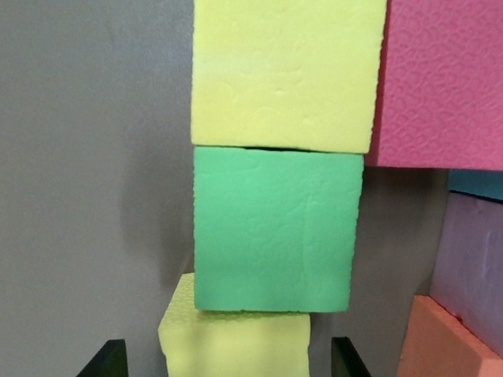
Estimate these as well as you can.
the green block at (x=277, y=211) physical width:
0.06 meters
